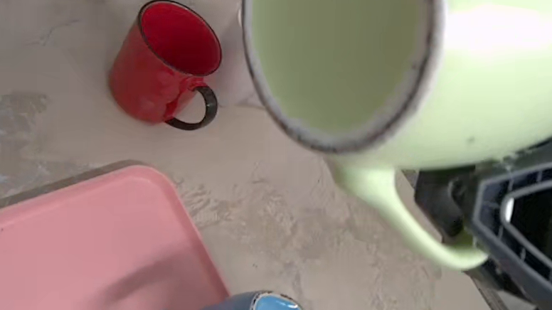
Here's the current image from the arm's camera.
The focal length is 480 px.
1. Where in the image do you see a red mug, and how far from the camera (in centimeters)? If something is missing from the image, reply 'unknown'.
(163, 62), 43cm
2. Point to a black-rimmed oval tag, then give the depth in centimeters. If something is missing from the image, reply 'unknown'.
unknown
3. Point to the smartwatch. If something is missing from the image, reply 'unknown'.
unknown
